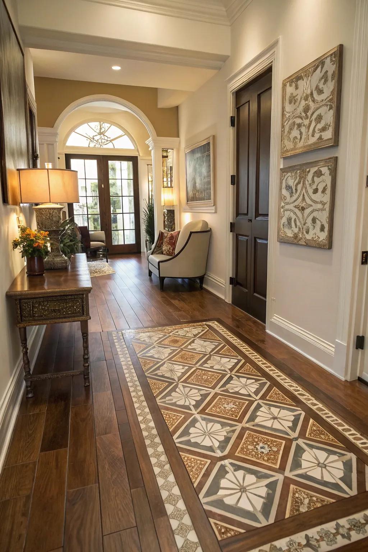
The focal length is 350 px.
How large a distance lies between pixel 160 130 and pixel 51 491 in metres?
5.84

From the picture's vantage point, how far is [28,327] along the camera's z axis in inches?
111

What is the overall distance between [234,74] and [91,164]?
216 inches

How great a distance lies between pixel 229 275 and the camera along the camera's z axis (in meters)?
4.32

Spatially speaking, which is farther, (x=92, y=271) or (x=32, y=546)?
(x=92, y=271)

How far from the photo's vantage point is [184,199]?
6.04 metres

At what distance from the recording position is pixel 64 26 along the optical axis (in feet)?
10.8

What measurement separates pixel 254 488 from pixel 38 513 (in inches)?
35.0

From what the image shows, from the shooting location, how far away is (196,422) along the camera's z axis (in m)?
1.98

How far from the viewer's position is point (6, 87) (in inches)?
87.0

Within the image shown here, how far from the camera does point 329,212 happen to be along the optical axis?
2.40 metres

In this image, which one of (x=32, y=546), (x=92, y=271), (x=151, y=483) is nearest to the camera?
(x=32, y=546)

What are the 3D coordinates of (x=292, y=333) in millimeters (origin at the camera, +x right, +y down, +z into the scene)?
(913, 486, 2969)

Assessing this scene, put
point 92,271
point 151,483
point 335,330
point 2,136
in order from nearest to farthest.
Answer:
1. point 151,483
2. point 2,136
3. point 335,330
4. point 92,271

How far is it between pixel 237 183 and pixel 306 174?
4.82 feet

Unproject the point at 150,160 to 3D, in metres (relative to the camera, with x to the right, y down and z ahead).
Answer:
(-0.84, -2.87, 8.72)

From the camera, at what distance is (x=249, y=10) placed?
3.38 meters

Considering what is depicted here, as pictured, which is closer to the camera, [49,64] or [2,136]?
[2,136]

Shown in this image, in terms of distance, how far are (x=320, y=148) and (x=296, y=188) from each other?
0.36 metres

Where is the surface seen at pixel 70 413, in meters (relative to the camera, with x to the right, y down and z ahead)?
(-0.67, 0.82, 2.09)

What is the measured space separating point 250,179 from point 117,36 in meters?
1.90

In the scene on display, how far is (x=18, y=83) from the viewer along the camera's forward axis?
275cm
